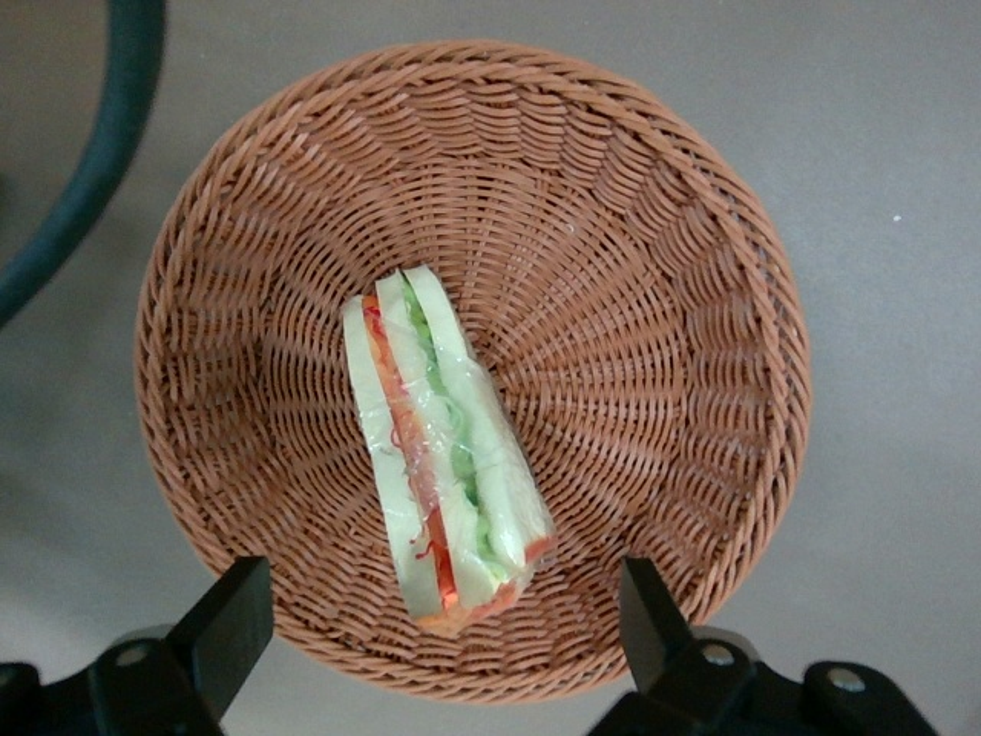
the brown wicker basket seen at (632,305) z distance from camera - 10.8 in
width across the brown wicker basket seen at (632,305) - 11.3 in
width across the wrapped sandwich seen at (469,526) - 2.1 in
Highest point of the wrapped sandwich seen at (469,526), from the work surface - 5.1 in
